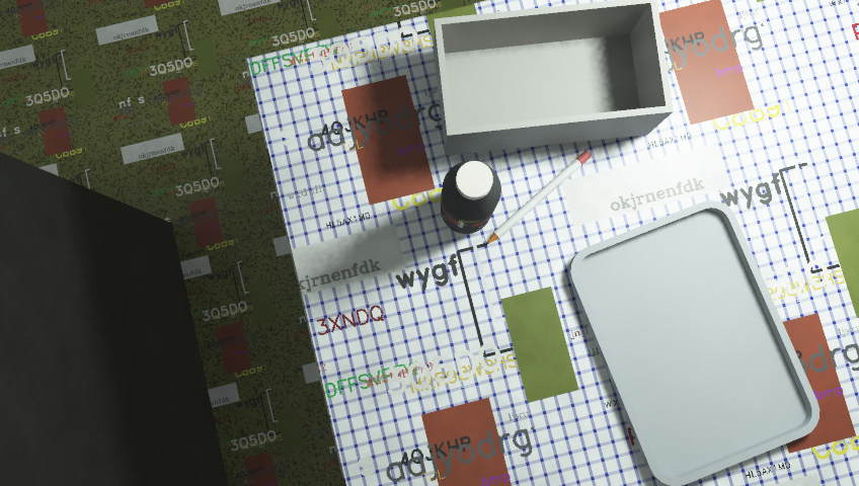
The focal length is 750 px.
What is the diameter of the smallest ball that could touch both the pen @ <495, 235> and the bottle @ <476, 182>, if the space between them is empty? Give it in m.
0.01 meters
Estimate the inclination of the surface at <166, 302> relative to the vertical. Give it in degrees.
0 degrees
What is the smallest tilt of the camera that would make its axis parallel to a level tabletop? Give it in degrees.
83 degrees
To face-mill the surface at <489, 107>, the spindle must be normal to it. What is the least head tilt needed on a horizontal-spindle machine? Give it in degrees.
90 degrees
